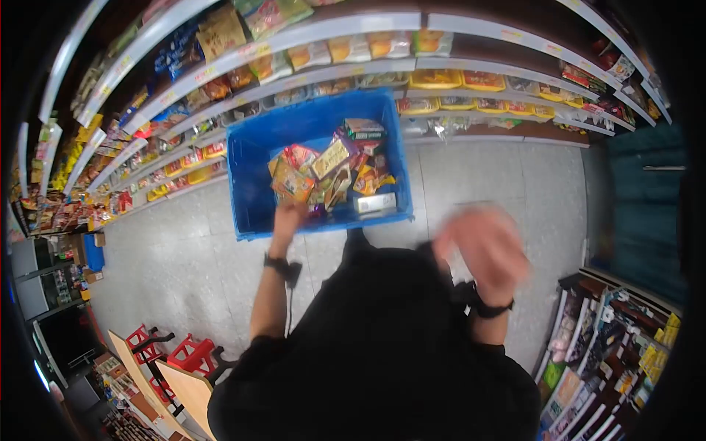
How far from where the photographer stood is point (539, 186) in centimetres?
128.4

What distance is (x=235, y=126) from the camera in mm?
671

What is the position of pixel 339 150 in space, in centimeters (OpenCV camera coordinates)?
(-3.7, -26.1, 75.2)

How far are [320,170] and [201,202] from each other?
47.34 inches

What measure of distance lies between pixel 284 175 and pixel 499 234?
2.704 ft

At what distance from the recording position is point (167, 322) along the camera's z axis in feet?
5.59

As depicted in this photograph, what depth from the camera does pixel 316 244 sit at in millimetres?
1472

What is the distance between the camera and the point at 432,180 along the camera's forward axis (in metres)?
1.33

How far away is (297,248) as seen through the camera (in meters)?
1.48

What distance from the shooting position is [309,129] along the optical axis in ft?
2.60

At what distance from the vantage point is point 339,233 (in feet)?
4.85

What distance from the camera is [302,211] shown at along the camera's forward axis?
1.811ft

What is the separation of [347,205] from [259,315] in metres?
0.60

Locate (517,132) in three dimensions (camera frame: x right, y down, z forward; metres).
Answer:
(1.785, -1.001, 1.762)

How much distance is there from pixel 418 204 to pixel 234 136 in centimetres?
110.1

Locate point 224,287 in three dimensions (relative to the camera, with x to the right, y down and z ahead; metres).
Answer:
(-1.016, 0.497, 1.571)
